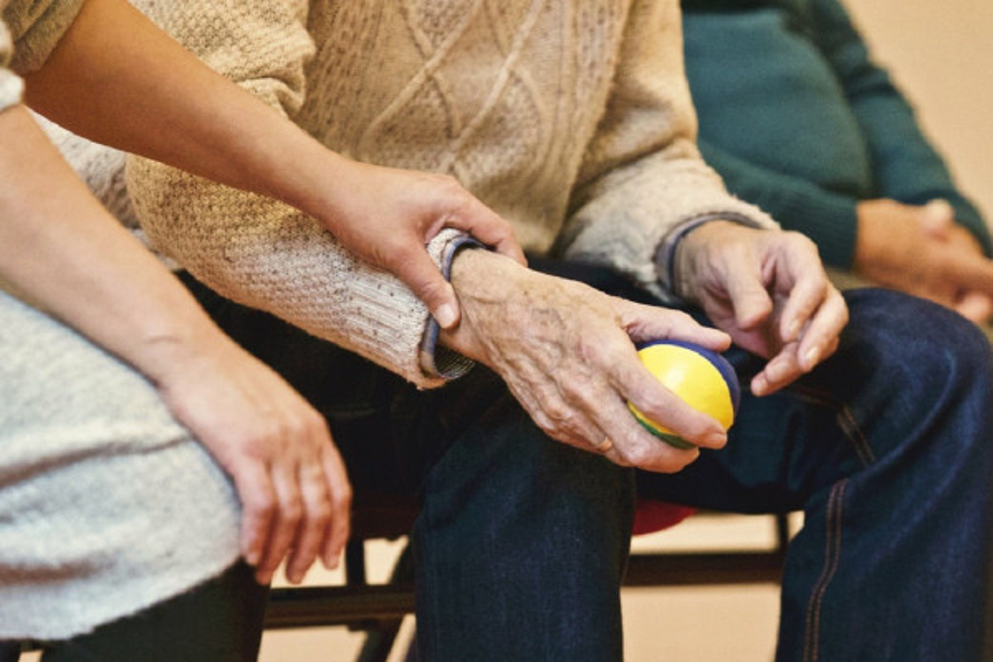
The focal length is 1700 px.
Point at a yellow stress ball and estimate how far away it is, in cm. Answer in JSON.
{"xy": [690, 383], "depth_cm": 89.1}
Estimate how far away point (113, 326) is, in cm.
78.3
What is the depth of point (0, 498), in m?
0.748
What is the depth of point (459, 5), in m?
1.072
